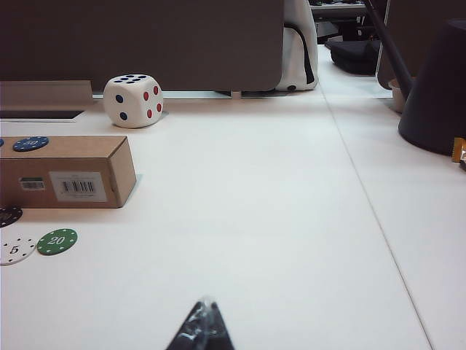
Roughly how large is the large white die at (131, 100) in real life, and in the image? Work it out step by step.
Physical size ≈ 10.6 cm
Opposite edges: (103, 100), (162, 100)
Size in the image = 162 - 103 = 59 px
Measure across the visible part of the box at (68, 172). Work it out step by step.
Physical size ≈ 8.7 cm
Opposite edges: (68, 136), (68, 207)
Size in the image = 207 - 136 = 71 px
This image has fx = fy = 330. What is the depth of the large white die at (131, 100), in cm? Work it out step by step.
Depth = focal length * physical size / size in the image = 330 * 10.6 / 59 = 59.3 cm
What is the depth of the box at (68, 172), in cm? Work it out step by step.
Depth = focal length * physical size / size in the image = 330 * 8.7 / 71 = 40.4 cm
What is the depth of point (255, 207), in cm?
39.1
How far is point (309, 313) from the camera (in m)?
0.264
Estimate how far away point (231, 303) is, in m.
0.274
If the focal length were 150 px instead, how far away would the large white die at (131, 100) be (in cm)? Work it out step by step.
Depth = focal length * physical size / size in the image = 150 * 10.6 / 59 = 26.9 cm
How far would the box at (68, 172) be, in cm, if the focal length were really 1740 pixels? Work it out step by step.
Depth = focal length * physical size / size in the image = 1740 * 8.7 / 71 = 213.2 cm
